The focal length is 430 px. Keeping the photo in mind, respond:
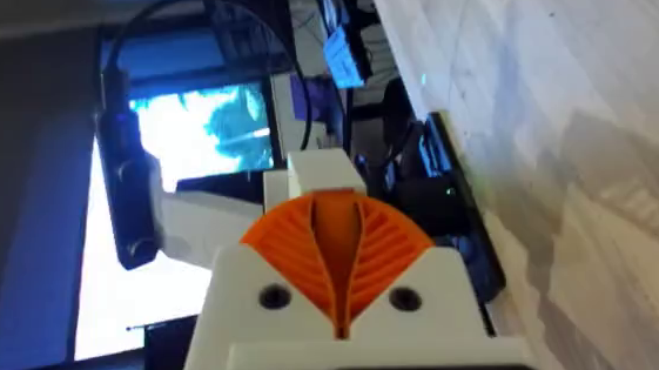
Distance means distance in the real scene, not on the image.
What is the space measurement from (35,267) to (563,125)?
1.505 meters

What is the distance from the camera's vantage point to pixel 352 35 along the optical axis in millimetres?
609

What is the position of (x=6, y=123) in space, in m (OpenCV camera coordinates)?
(-1.134, -0.215, 1.497)

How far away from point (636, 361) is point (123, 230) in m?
0.312

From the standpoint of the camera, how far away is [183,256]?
0.311m

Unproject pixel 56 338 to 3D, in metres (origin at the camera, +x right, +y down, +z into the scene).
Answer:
(-0.767, 0.434, 1.213)

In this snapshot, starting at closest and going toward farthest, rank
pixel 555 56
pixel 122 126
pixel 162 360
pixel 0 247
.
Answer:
pixel 555 56 < pixel 122 126 < pixel 162 360 < pixel 0 247

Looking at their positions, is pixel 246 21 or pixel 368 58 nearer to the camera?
pixel 368 58

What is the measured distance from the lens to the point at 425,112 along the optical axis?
1.347ft

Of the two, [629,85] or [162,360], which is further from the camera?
[162,360]

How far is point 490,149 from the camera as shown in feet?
1.003

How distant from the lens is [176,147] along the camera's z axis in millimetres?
1678

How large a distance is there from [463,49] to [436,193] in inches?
4.46

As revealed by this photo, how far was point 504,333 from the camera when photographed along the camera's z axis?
351mm

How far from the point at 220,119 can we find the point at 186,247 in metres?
1.470

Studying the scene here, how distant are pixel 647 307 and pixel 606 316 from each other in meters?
0.031

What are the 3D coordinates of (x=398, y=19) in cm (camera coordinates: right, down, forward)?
(7.0, -16.8, 43.1)

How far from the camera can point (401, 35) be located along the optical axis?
0.433 metres

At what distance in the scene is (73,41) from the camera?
161.8 centimetres

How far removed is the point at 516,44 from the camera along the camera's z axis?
0.247 meters

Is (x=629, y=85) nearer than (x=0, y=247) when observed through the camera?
Yes

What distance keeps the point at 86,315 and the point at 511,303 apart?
126.0 centimetres

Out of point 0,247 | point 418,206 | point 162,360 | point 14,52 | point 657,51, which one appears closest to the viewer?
point 657,51
